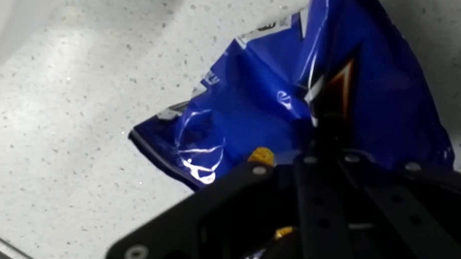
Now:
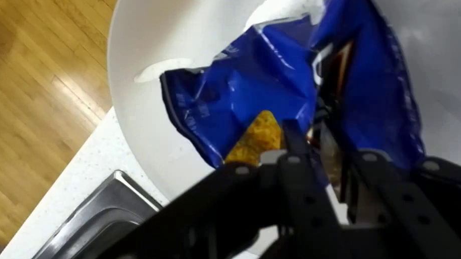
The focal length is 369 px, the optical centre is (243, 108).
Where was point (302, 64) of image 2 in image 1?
moved
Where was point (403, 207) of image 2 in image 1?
on the gripper
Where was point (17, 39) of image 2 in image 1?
out of view
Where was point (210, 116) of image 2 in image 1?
moved
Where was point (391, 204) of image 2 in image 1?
on the gripper
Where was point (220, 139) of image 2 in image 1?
moved
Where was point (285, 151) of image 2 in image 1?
on the gripper
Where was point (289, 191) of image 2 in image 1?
on the gripper
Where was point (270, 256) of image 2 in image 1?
on the gripper
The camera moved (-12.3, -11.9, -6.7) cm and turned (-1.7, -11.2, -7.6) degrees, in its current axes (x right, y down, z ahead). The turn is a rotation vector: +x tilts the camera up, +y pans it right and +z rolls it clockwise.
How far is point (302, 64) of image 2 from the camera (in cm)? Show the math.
In image 1: it moved, so can't triangulate
Estimated depth ≈ 16.4 cm
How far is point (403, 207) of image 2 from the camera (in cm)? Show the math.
In image 1: it moves with the camera, so can't triangulate
Estimated depth ≈ 9.5 cm
